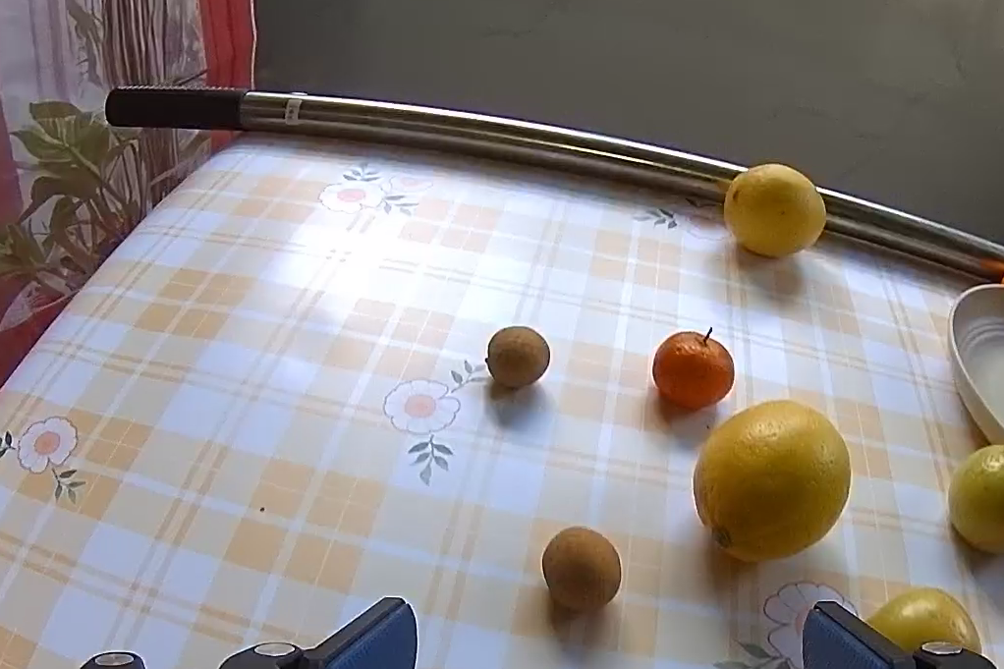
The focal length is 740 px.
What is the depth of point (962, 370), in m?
0.34
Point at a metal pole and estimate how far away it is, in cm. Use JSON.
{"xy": [525, 133], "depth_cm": 44.0}
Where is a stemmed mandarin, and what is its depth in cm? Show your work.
Position in the image: (694, 368)
Opposite edges: (653, 380), (732, 359)
Size in the image = √((732 - 653)² + (380 - 359)²) = 82 px
Physical size ≈ 3.5 cm
Distance from the camera = focal length × physical size / size in the image = 740 × 3.5 / 82 = 31.6 cm
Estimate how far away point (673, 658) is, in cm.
24.1
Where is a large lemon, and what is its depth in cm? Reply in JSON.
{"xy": [770, 481], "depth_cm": 24.3}
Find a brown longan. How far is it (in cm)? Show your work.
Position in the image: (581, 570)
Opposite edges: (573, 527), (590, 613)
Size in the image = √((590 - 573)² + (613 - 527)²) = 88 px
Physical size ≈ 2.9 cm
Distance from the camera = focal length × physical size / size in the image = 740 × 2.9 / 88 = 24.4 cm
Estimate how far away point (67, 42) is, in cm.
49.4
